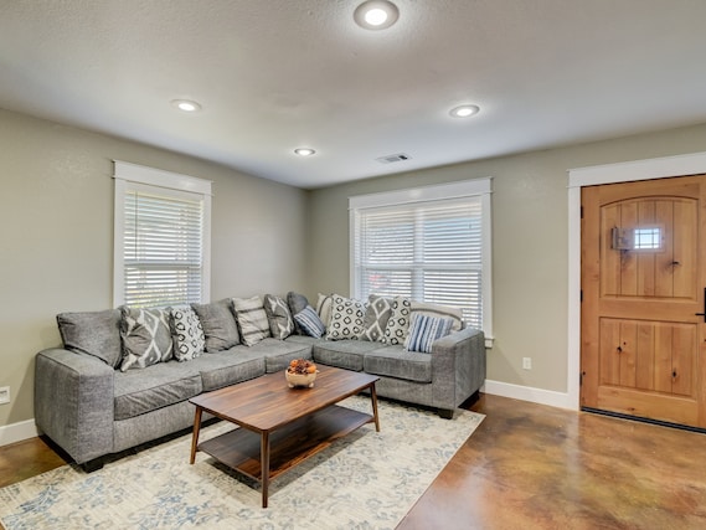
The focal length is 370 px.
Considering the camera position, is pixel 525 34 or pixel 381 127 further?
pixel 381 127

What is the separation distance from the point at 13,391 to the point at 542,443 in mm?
3956

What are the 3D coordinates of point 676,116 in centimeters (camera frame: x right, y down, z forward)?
(245, -113, 292)

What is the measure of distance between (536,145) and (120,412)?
13.3 ft

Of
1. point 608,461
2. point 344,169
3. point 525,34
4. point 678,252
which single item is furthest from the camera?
point 344,169

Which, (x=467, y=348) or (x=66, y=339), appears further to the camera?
(x=467, y=348)

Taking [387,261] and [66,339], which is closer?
[66,339]

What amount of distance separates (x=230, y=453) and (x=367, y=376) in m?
1.17

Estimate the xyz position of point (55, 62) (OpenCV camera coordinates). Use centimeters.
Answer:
(-170, -115, 204)

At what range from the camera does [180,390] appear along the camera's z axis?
8.85ft

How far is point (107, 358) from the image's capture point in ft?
9.08

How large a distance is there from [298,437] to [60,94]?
2.81 m

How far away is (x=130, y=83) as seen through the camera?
2287 millimetres

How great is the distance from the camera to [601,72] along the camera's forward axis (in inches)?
89.1

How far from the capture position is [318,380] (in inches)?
112

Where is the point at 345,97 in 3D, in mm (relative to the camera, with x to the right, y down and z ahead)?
(-56, -1144, 2534)

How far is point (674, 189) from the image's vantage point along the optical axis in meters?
3.18

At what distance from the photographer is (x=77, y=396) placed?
2.19m

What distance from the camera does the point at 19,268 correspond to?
2.67 m

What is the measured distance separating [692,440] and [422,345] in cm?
212

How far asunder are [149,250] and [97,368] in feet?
4.79

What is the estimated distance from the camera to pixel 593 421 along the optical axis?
3.29 meters

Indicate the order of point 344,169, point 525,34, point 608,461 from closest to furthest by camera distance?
point 525,34 < point 608,461 < point 344,169
